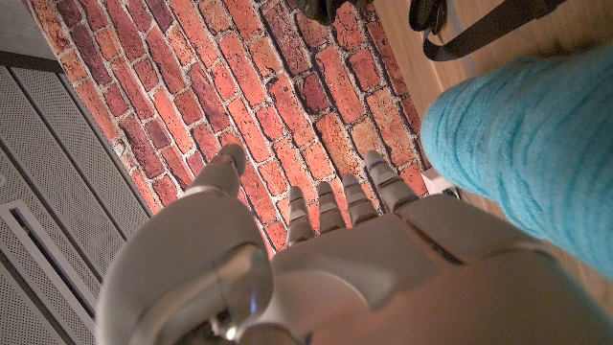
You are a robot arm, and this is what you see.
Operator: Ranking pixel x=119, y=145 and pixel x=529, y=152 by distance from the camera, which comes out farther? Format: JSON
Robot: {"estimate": "pixel x=119, y=145"}
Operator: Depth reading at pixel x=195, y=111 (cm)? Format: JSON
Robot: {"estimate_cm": 63.1}
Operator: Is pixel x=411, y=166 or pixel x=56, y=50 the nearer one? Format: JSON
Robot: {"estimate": "pixel x=411, y=166"}
